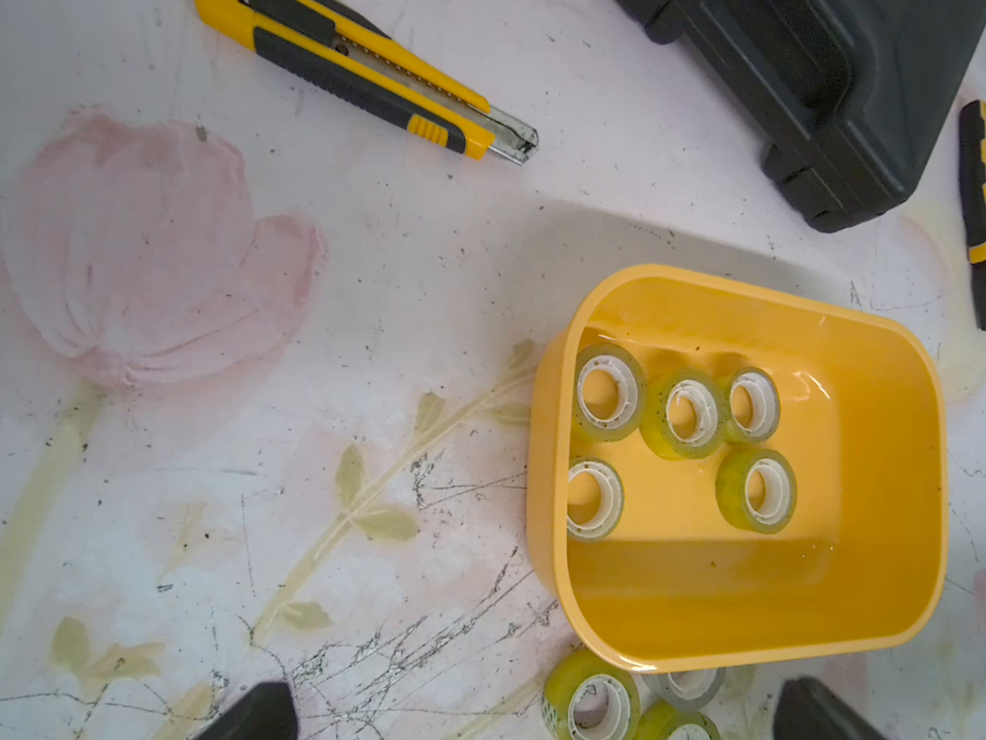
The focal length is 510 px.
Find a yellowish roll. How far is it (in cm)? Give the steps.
Pixel: (599, 359)
Edges: (608, 343), (608, 441)
Apparent span = 441 − 343 = 98 px
Real span ≈ 4.8 cm
Distance from the camera = focal length × real span ÷ apparent span = 510 × 4.8 ÷ 98 = 25.0 cm
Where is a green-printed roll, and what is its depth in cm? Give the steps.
Pixel: (762, 518)
Edges: (716, 491), (797, 491)
Apparent span = 797 − 716 = 81 px
Real span ≈ 4.9 cm
Distance from the camera = focal length × real span ÷ apparent span = 510 × 4.9 ÷ 81 = 30.9 cm
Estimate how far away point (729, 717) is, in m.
0.30
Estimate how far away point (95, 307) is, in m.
0.20
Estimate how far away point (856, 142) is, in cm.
28.5
